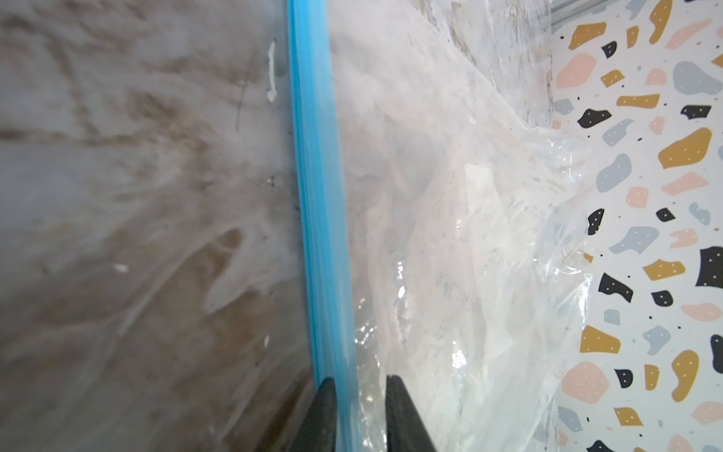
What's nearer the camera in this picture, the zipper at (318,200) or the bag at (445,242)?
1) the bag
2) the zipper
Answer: 2)
